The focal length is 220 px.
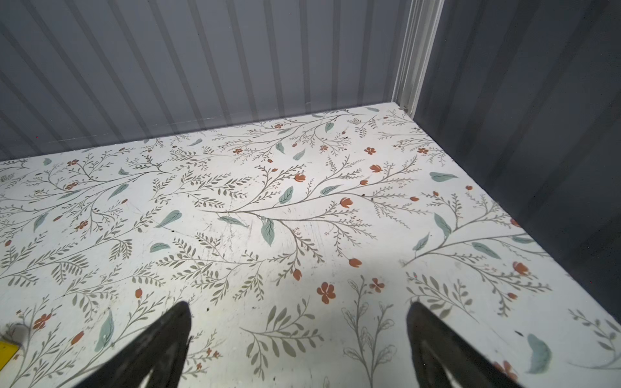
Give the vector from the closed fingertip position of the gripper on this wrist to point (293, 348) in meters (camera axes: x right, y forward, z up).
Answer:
(-0.004, 0.076, -0.066)

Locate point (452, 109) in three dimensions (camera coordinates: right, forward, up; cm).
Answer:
(24.8, 35.1, 12.1)

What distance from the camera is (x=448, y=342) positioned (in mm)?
72

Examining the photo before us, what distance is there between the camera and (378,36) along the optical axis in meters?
0.393

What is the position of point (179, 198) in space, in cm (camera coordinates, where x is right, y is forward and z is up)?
(-16.3, 29.8, -1.2)

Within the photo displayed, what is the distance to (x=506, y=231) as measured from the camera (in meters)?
0.220

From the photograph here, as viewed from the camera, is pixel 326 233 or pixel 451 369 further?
pixel 326 233

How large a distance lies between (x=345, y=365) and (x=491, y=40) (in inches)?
15.07

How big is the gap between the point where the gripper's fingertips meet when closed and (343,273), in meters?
0.123

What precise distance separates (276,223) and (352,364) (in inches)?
5.63

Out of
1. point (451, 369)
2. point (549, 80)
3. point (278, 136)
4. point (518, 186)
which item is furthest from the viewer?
point (278, 136)

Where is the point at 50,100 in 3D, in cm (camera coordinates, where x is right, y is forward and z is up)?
(-45.0, 39.3, 15.1)

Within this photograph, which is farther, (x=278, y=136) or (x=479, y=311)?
(x=278, y=136)

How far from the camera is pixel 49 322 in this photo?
0.200 meters

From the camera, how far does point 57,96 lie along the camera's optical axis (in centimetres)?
39.0

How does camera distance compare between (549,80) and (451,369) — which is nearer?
(451,369)

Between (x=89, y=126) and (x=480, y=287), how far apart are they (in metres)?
0.654

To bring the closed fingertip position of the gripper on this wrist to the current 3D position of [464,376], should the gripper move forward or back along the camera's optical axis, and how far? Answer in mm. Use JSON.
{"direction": "back", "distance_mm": 29}

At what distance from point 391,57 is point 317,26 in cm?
15.7

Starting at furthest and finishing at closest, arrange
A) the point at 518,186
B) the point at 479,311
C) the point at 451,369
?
the point at 518,186
the point at 479,311
the point at 451,369

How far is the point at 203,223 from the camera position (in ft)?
0.867

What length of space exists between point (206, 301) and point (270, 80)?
36.6 cm

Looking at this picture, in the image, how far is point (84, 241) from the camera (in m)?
0.262

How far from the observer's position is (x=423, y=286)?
19.2cm

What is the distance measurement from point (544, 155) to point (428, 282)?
0.192 metres

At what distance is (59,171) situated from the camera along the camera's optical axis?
0.370m

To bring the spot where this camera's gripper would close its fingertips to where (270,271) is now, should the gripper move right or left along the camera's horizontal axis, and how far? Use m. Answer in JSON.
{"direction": "left", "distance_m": 0.028}
